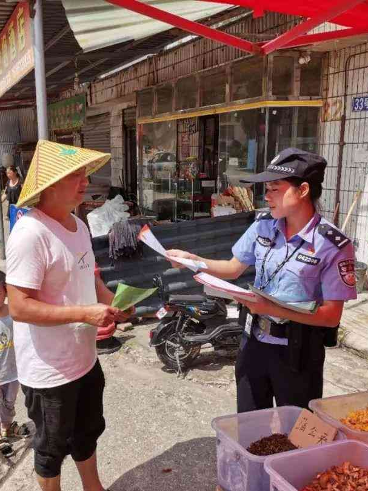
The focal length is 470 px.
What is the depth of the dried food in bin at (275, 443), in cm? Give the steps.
Opposite edges: (246, 450), (290, 440)
True span ≈ 17.9 cm
Span in pixels = √((290 - 246)² + (450 - 440)²) = 45 px
Distance = focal length · true span / span in pixels = 470 · 17.9 / 45 = 187.0 cm
